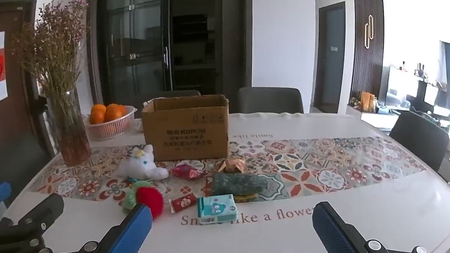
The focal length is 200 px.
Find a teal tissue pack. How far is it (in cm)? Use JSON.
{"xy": [215, 209], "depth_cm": 34.8}
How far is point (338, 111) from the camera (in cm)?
298.6
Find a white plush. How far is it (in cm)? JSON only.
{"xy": [139, 167], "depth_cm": 43.2}
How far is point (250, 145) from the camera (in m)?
0.635
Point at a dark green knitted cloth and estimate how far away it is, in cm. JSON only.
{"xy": [238, 184], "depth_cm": 42.3}
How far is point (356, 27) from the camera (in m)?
2.041
